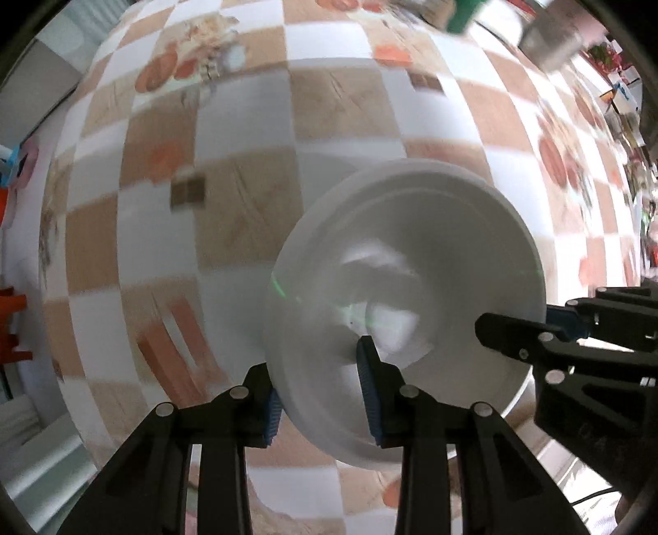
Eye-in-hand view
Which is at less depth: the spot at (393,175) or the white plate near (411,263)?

The spot at (393,175) is nearer the lens.

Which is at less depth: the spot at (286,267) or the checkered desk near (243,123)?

The spot at (286,267) is nearer the lens.

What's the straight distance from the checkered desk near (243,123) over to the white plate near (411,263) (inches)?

It's about 5.2 inches.

